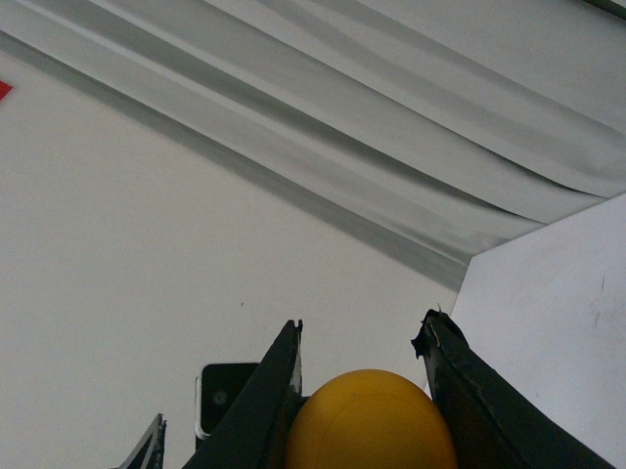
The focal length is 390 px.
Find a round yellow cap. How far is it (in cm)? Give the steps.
Location: (369, 420)
Edge pixels: (295, 419), (442, 419)
Size in the image = 442 - 295 = 147 px
Actual size ≈ 3.0 cm
Depth = focal length × actual size / size in the image = 390 × 3.0 / 147 = 8.0 cm
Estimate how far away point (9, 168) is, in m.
0.784
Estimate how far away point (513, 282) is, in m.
0.678
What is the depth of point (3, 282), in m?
0.733
